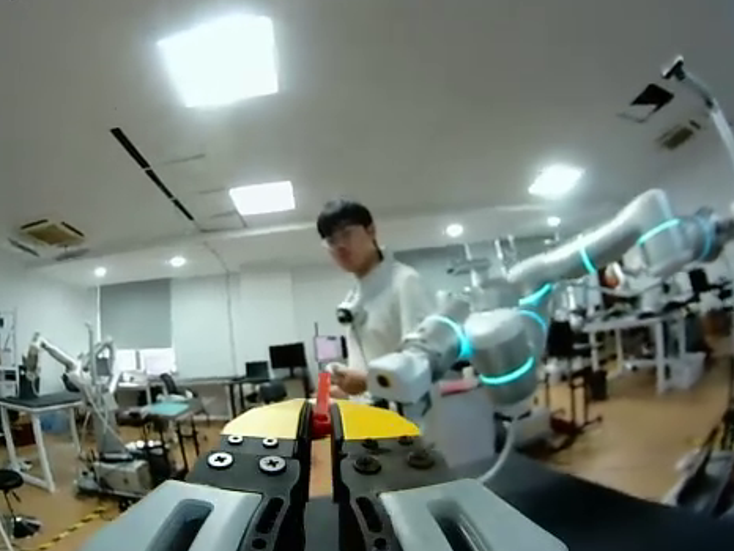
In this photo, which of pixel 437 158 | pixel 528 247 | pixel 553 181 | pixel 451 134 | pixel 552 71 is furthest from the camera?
pixel 528 247

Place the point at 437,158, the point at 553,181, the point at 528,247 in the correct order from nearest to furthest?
the point at 437,158 → the point at 553,181 → the point at 528,247

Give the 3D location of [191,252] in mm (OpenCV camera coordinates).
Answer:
(-2289, -285, 3942)

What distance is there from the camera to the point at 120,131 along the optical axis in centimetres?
161.2

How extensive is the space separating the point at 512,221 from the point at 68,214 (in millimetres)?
5905

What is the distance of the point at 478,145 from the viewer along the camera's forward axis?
280.5 centimetres

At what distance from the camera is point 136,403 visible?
160.57 inches

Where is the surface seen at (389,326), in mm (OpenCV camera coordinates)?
(68, 148, 962)

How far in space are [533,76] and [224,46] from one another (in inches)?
79.86

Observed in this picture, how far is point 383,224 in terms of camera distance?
4185 mm

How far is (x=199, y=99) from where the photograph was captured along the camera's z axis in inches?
60.28

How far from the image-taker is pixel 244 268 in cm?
491.1

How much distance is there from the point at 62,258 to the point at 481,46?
503.8cm

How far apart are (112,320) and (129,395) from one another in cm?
131.5

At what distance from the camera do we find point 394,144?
2.60m

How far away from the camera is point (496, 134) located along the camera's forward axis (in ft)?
8.68

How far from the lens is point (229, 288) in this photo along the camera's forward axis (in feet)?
15.82

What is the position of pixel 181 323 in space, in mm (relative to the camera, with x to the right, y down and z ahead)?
(-2829, 780, 4560)

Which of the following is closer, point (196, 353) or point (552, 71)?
point (552, 71)

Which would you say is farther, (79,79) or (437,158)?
(437,158)

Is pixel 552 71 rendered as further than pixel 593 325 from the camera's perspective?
No

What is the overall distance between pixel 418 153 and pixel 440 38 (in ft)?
4.35

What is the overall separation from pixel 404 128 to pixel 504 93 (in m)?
0.85
